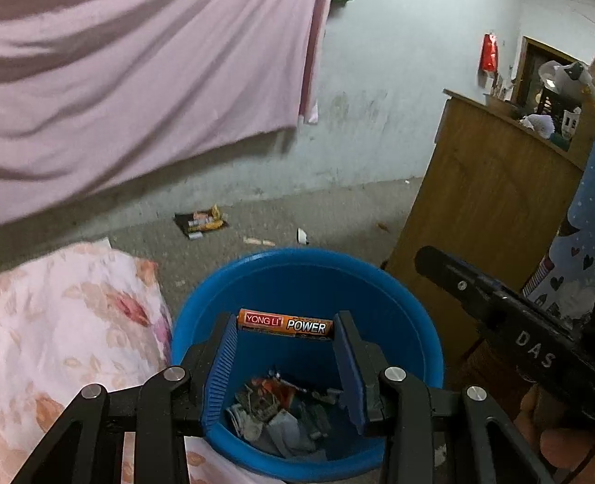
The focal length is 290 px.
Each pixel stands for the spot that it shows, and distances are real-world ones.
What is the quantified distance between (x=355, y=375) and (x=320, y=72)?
130.9cm

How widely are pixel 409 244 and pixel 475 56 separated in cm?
214.9

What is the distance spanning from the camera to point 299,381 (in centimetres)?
44.3

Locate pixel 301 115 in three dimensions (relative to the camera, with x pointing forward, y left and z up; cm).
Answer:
(110.1, -2.1, 52.4)

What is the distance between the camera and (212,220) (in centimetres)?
114.5

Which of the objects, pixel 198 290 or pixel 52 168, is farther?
pixel 52 168

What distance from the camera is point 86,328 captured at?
16.3 centimetres

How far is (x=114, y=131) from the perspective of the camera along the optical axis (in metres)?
0.716

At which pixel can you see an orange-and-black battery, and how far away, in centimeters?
(285, 324), 11.6 centimeters

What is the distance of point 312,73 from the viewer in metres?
0.992

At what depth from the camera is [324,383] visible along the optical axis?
442 mm

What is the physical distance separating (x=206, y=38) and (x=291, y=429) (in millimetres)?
1053

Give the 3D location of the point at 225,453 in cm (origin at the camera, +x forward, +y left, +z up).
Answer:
(15.0, 4.7, -14.4)

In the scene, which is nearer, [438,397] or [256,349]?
[438,397]

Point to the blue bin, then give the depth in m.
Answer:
(415, 319), 0.290 m

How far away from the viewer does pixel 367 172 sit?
5.610ft

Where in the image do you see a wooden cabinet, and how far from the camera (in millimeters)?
[485, 212], 584 millimeters

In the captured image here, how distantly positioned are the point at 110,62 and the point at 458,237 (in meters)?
1.119

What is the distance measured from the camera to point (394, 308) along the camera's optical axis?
31.4cm

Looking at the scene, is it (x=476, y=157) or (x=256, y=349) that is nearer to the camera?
(x=256, y=349)

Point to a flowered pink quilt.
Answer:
(25, 343)
